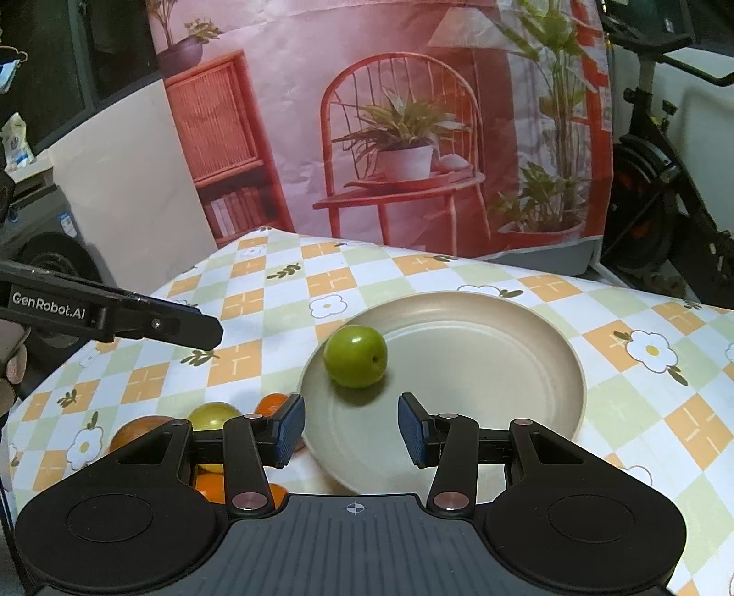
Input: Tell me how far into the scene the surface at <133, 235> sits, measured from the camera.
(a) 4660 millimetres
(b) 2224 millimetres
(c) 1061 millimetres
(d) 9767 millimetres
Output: c
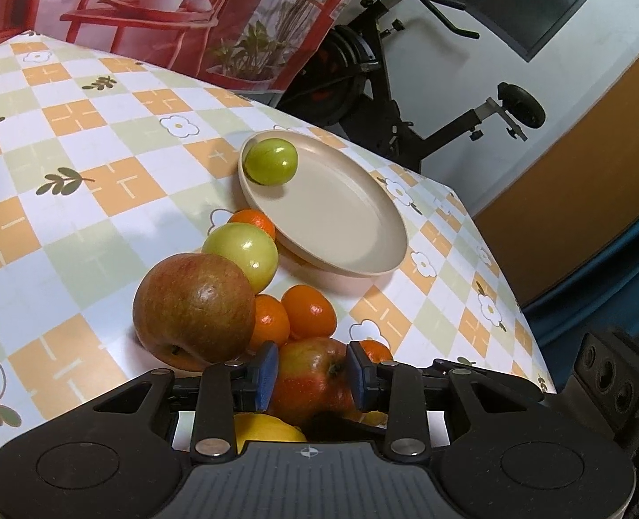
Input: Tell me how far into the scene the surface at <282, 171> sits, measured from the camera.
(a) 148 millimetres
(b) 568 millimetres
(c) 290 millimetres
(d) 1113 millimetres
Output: c
